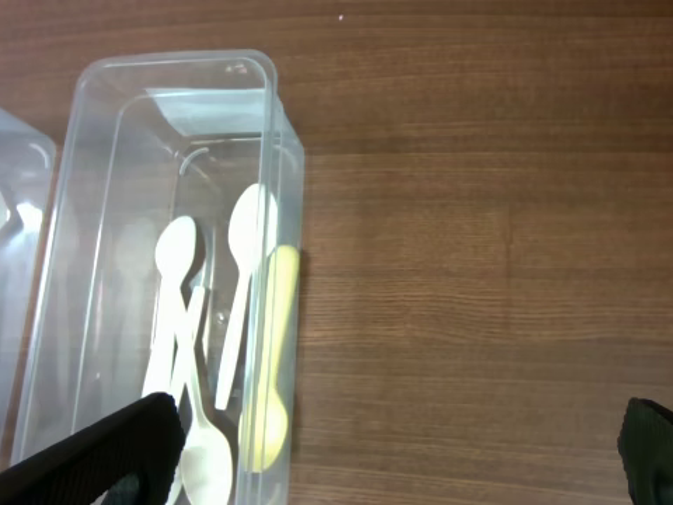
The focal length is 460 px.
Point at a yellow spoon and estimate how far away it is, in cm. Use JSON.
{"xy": [261, 436], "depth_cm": 30.0}
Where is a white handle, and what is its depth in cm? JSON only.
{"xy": [237, 316], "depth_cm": 34.6}
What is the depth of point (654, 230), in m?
0.335
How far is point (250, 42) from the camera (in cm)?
40.1
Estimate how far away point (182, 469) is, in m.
0.319
